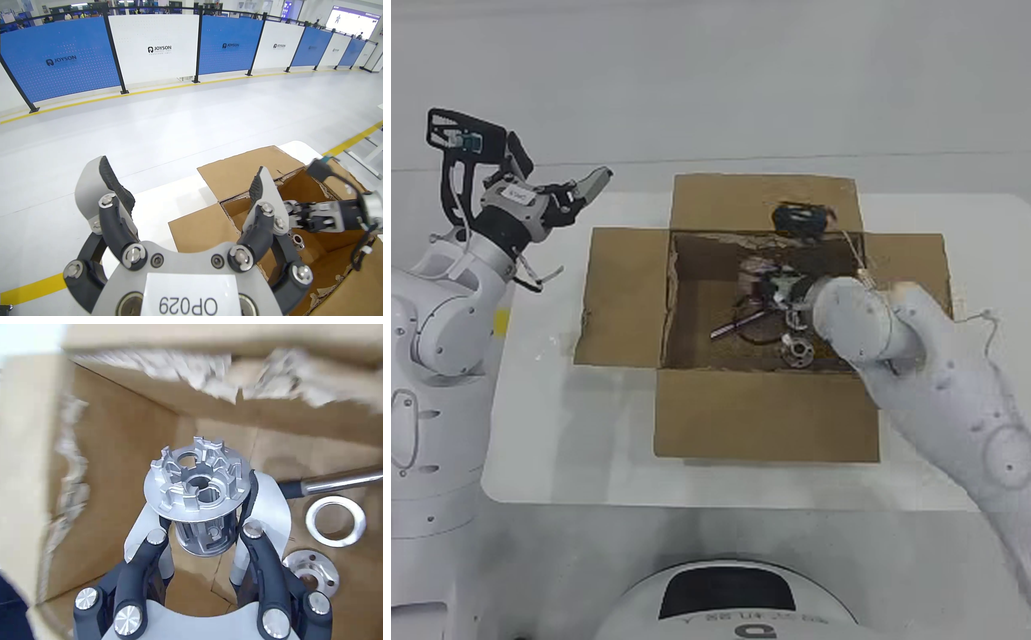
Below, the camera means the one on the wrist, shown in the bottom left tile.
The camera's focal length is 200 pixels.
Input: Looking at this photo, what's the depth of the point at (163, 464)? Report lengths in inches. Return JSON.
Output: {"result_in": 10.7}
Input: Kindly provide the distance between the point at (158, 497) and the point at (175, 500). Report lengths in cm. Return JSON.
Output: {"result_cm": 2.3}
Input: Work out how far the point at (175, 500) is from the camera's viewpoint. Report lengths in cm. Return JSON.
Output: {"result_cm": 25.5}
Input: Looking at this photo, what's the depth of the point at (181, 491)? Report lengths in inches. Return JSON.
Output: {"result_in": 10.0}
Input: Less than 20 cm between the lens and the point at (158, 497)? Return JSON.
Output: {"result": false}
